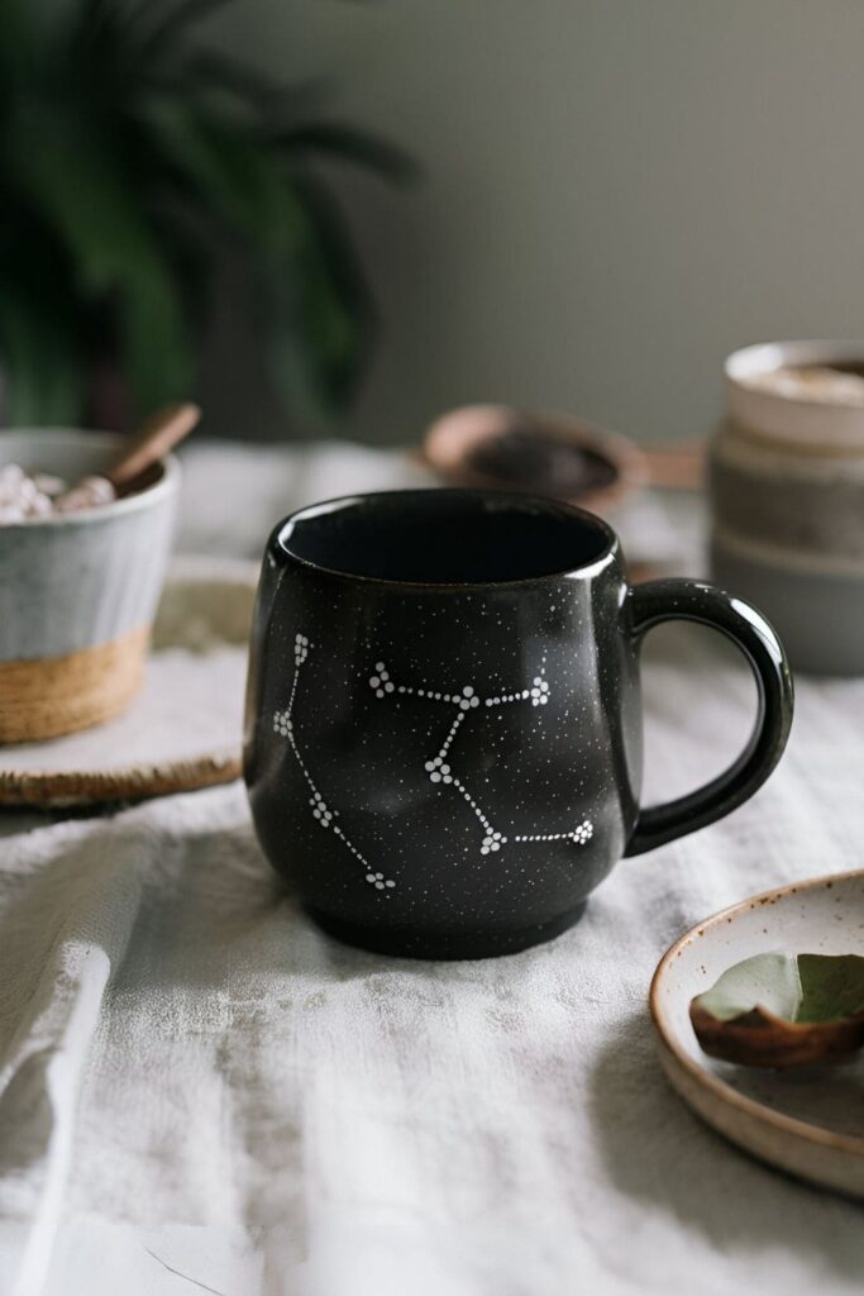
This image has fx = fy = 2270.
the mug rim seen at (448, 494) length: 3.2 in
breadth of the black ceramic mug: 4.8 in
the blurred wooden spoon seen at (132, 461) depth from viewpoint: 25.9 in
